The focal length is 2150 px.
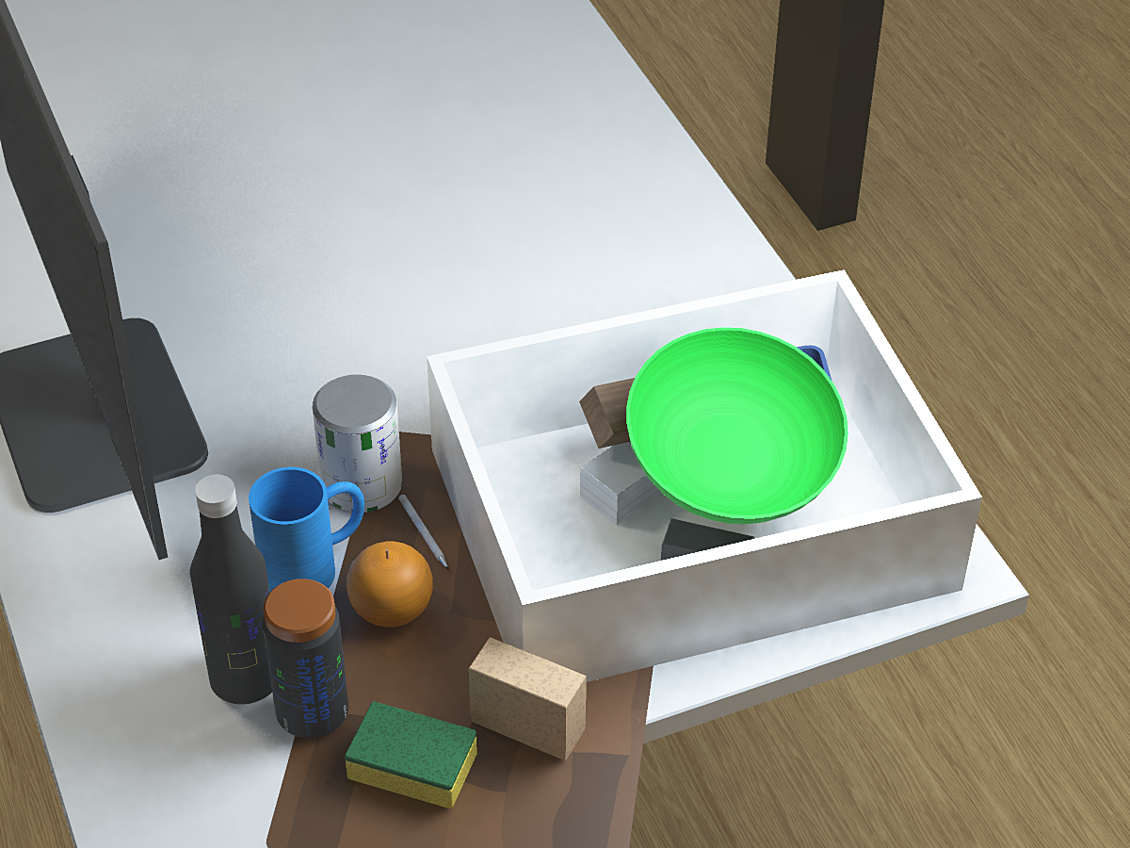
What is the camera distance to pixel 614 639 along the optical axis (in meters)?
1.780

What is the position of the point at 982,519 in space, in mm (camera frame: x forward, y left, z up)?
(2919, -566, -130)

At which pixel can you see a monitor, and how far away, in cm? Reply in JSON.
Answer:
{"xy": [51, 370], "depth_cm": 205.7}

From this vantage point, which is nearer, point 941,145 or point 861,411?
point 861,411

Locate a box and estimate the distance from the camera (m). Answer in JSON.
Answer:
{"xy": [527, 698], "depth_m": 1.718}

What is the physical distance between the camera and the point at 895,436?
192.9 centimetres

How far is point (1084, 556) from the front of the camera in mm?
2873

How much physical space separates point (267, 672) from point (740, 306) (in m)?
0.548

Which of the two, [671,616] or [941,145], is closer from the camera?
[671,616]

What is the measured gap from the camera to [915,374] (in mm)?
3117

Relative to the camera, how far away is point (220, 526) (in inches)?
65.26

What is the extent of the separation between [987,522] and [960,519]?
113.2cm

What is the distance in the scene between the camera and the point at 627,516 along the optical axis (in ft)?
6.350

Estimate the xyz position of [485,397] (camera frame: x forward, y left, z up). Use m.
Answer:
(1.954, 0.072, 0.024)

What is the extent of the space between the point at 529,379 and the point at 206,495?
40.6cm

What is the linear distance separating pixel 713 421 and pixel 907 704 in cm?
92.3

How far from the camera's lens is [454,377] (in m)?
1.925

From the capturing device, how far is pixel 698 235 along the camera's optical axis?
7.276 feet

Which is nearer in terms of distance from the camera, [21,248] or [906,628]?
[906,628]
